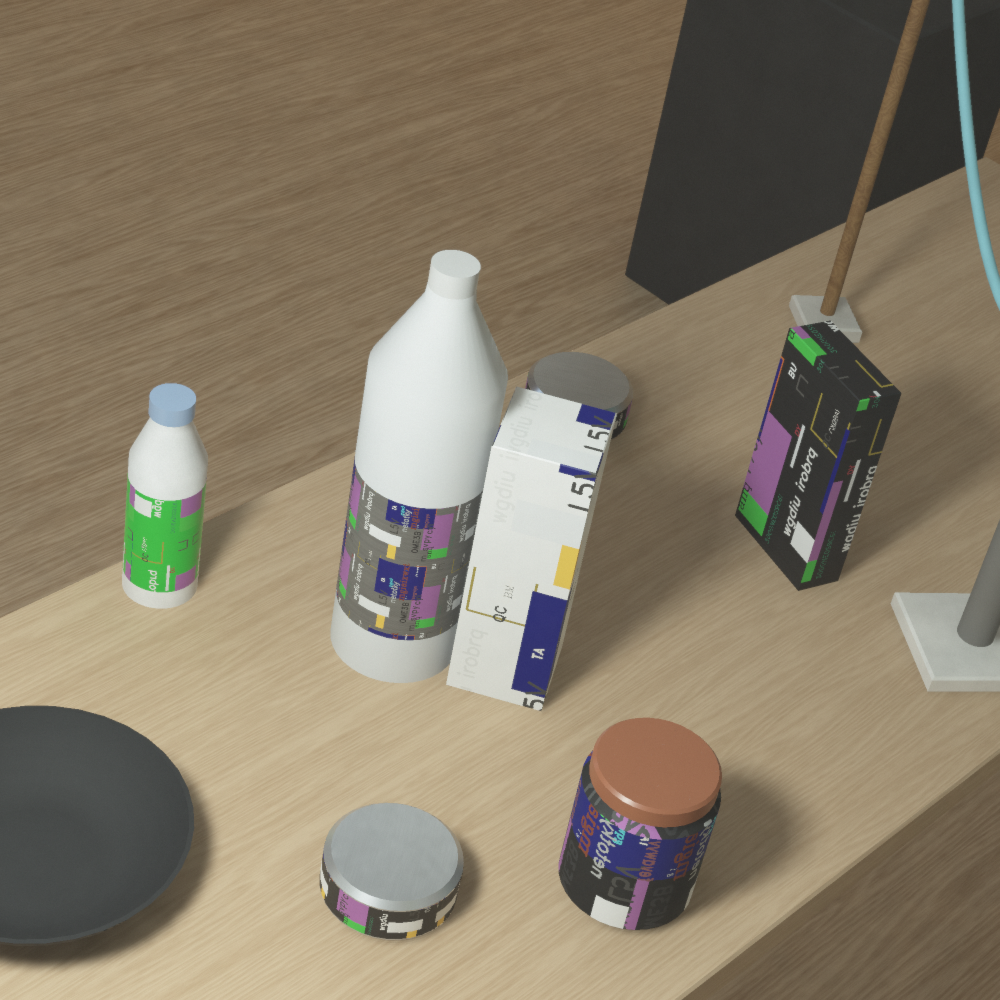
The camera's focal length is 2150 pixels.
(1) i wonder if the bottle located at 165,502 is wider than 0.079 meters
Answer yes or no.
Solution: No
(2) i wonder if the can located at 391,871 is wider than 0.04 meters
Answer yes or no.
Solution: Yes
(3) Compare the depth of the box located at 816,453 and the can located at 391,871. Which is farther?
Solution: The box
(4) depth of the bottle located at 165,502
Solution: 1.41 meters
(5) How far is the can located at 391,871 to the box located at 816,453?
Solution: 0.46 meters
